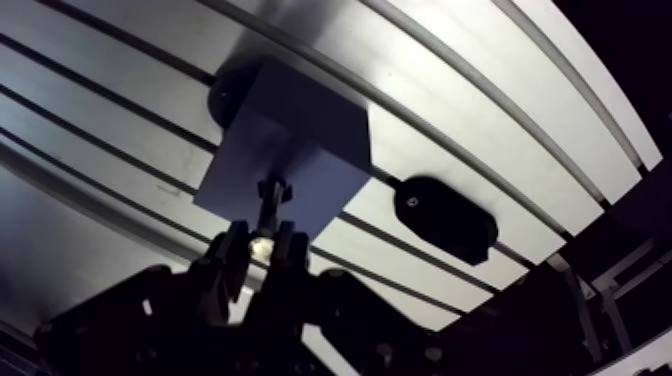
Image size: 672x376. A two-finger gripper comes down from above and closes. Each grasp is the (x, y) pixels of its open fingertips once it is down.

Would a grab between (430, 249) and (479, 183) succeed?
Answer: Yes

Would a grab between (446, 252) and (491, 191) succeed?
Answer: Yes

